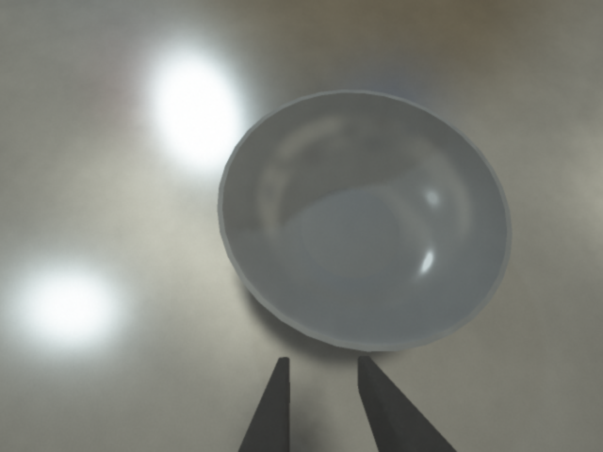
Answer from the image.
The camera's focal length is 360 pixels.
<question>Let me know the depth of the bowl at (365,220).</question>
<answer>~265 millimetres.</answer>
<question>How far from the camera would you say the spot at pixel (221,2) is?</question>
<answer>~366 millimetres.</answer>
<question>How far into the scene is the spot at pixel (93,343), counting from the camera?</question>
<answer>~222 millimetres.</answer>
<question>How much distance separates the camera from the spot at pixel (151,400)?</question>
<answer>~211 millimetres.</answer>
<question>What's the distance from my viewpoint to the spot at pixel (545,154)?</question>
<answer>~305 millimetres.</answer>
<question>Between the spot at pixel (85,431) and the spot at pixel (356,119), what's closest to the camera?</question>
<answer>The spot at pixel (85,431).</answer>
<question>Q: distance between the spot at pixel (545,154) and the bowl at (365,220)?</question>
<answer>~171 millimetres.</answer>
<question>Estimate, in the real 3D scene, the distance from the spot at pixel (93,343) to the spot at pixel (221,2).</question>
<answer>~334 millimetres.</answer>
